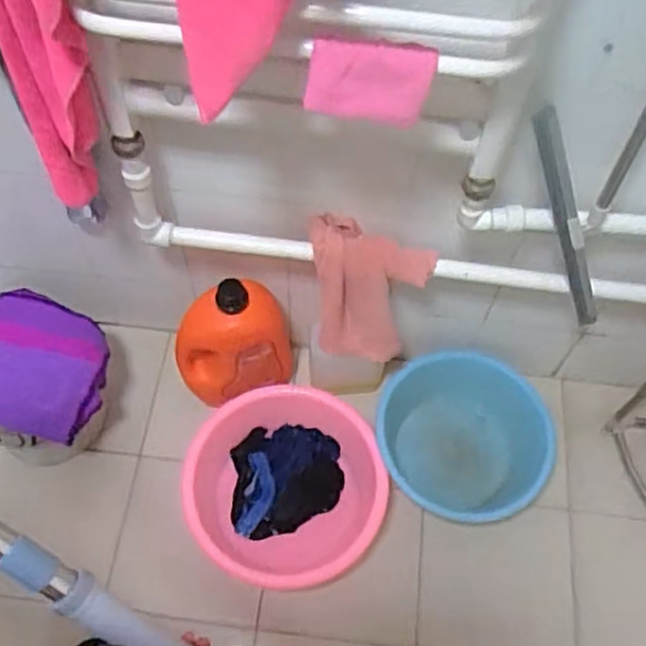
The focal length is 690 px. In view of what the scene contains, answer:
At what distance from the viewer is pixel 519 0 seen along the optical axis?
0.634m

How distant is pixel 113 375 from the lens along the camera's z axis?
1626 millimetres

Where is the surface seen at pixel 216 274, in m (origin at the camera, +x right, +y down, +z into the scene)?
(-0.205, -0.094, 1.328)

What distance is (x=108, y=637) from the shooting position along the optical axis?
53.6 cm

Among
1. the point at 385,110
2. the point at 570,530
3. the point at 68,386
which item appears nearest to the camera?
the point at 385,110

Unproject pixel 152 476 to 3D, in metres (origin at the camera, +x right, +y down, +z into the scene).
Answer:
(-0.353, 0.318, 1.426)

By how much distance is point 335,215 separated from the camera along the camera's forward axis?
1193 millimetres

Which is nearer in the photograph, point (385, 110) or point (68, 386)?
point (385, 110)

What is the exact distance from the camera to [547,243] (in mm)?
1215

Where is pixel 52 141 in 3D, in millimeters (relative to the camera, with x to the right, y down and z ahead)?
(-363, -244, 927)

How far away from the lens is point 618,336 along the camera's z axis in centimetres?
140.4

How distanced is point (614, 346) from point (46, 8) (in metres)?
1.206

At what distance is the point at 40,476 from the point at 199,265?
57.5 centimetres

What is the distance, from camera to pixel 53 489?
1.425m

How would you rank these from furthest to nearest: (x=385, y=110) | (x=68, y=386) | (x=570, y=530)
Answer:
(x=570, y=530) > (x=68, y=386) > (x=385, y=110)

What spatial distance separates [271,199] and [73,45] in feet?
1.580

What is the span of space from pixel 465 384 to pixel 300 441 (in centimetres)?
37.3

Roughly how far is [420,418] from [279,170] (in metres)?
0.610

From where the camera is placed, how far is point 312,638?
1.316m

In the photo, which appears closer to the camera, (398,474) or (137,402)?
(398,474)

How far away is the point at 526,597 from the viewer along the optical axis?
1.379 m

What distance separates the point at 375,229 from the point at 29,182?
618 millimetres
